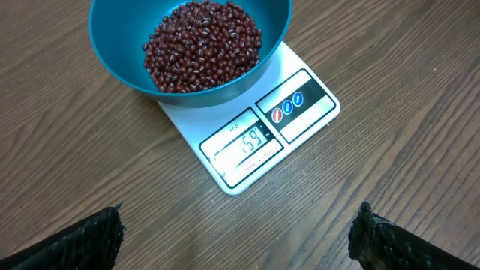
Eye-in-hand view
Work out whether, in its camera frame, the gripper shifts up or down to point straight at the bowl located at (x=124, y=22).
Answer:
up
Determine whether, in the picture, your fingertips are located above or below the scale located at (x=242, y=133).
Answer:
below
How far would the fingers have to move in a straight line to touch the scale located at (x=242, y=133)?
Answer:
15.6 cm
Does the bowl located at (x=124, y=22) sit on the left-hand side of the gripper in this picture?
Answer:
yes
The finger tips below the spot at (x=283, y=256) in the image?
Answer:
no
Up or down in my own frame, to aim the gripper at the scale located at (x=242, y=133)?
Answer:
down
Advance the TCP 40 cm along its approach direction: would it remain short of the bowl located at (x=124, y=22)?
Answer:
no
